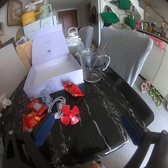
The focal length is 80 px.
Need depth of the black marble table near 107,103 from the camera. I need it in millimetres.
roughly 223 mm

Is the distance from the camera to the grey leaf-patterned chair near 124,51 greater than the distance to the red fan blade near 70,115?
yes

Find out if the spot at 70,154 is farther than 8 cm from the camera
yes

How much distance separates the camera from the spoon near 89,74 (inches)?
roughly 10.6 in

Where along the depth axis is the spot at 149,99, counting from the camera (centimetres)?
roughly 103.9 cm

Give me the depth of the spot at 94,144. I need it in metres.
roughly 0.141 m

